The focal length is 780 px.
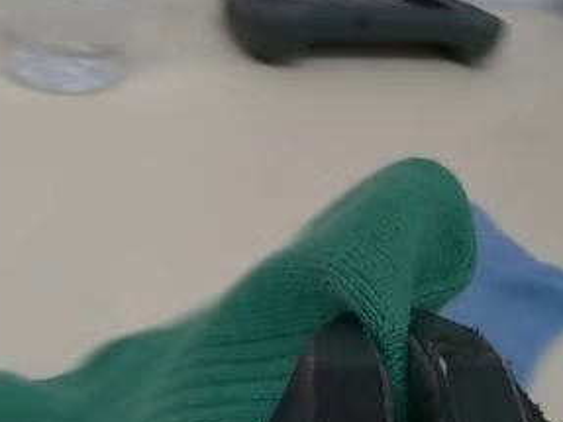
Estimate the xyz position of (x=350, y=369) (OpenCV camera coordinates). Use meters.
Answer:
(0.006, 0.015, 0.072)

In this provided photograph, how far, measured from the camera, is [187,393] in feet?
0.335

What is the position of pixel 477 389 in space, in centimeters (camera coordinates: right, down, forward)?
(1.8, 1.6, 7.0)

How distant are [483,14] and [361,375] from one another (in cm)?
54.4

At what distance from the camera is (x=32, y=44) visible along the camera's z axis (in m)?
0.394

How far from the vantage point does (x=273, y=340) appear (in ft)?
0.320

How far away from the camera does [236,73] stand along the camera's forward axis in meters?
0.484

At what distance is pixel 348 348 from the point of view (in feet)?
0.249

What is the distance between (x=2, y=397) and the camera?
0.646 ft

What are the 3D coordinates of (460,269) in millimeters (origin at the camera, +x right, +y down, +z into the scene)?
(27, 9, 115)

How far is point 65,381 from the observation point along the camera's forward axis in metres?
0.232

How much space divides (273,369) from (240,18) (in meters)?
0.427

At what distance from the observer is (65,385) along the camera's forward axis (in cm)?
22.7

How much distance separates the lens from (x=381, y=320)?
8.6cm
